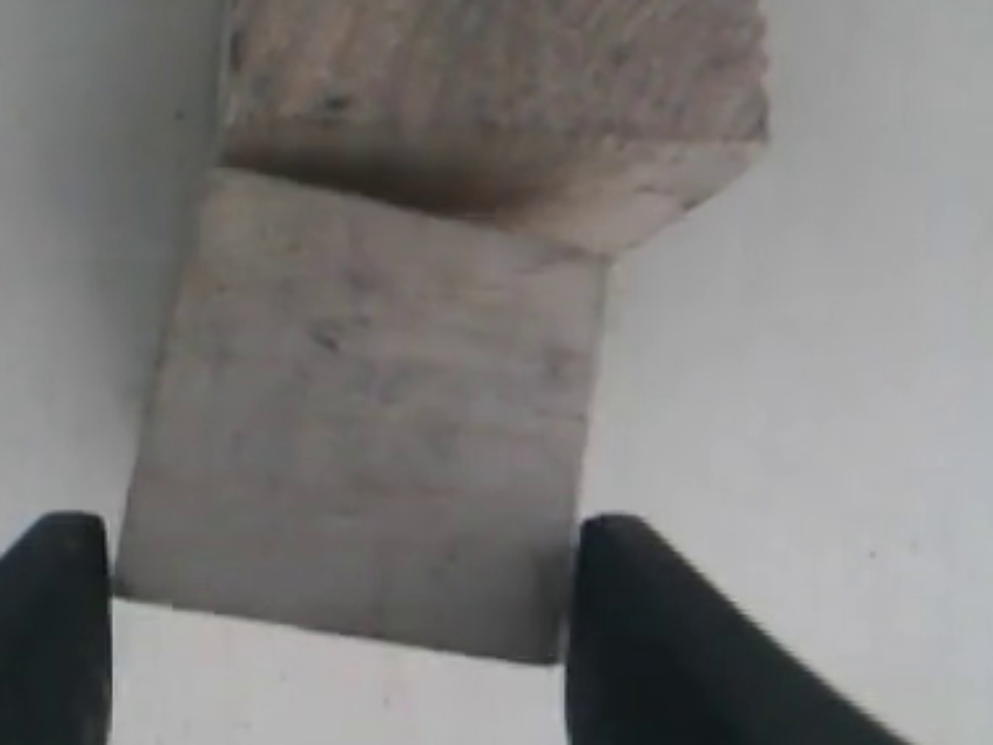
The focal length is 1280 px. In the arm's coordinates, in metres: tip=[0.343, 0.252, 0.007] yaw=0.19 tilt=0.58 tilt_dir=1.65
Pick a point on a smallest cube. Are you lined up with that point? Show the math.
Smallest cube: at (367, 461)
Going straight down, the gripper lands at: (330, 592)
Error right in the picture ≈ 0.002 m
Error up in the picture ≈ 0.011 m
Picture right, in the arm's axes = (cos(yaw), sin(yaw)) = (cos(0.19), sin(0.19)) = (0.982, 0.189)
Picture up, in the arm's axes = (-sin(yaw), cos(yaw)) = (-0.189, 0.982)
Move = error right × picture right + error up × picture up = 0.002 × (0.982, 0.189) + 0.011 × (-0.189, 0.982) = (0.000, 0.011) m
Goal = tip + move = (0.343, 0.252) + (0.000, 0.011) = (0.343, 0.263) m
Length of the move = √(0.000² + 0.011²) = 0.011 m
Lined up (within 0.02 m)? 0.011 < 0.02, so yes
